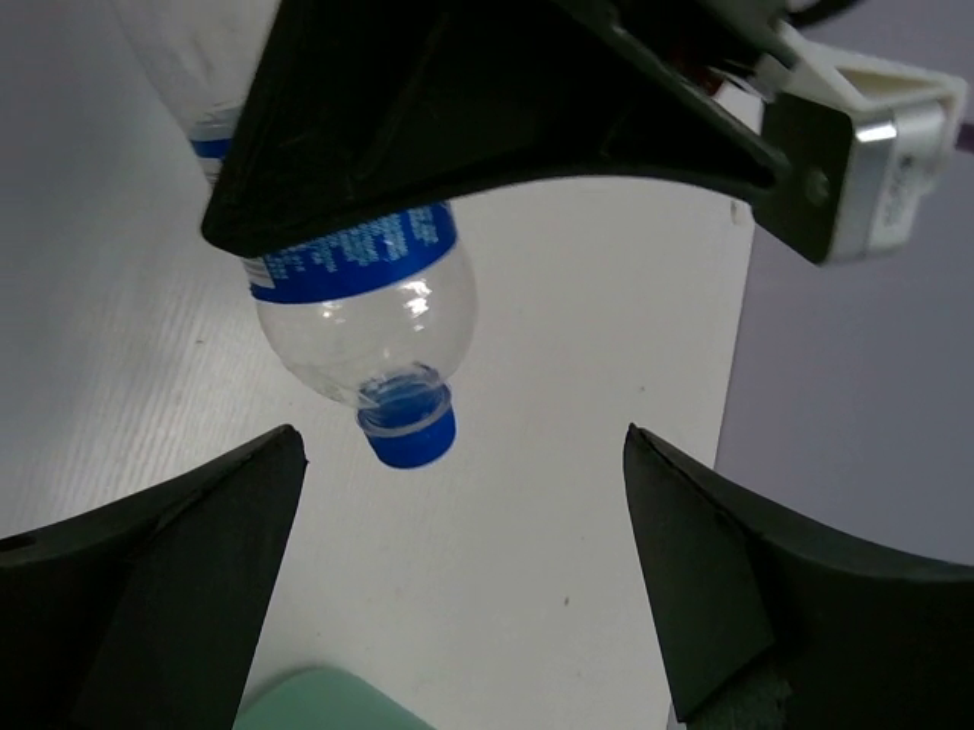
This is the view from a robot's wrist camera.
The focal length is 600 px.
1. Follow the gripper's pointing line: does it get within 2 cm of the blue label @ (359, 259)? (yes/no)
No.
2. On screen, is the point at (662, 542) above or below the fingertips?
Below.
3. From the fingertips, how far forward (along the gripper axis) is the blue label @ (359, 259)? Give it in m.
0.028
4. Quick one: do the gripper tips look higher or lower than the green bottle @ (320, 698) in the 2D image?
Higher.
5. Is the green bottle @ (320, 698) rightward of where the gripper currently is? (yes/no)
No.
